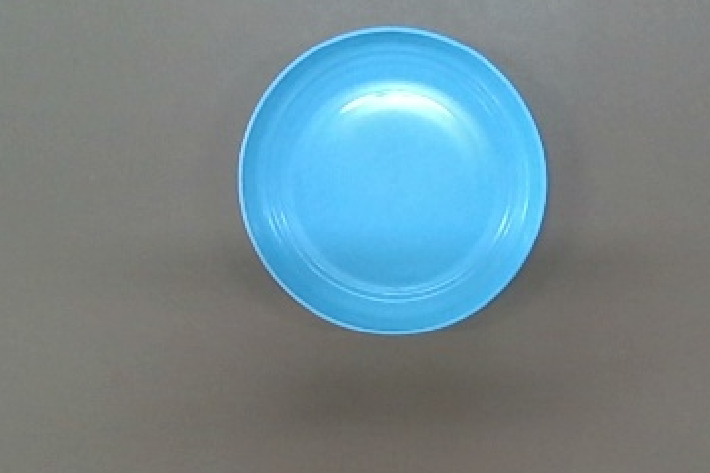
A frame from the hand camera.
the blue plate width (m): 0.20
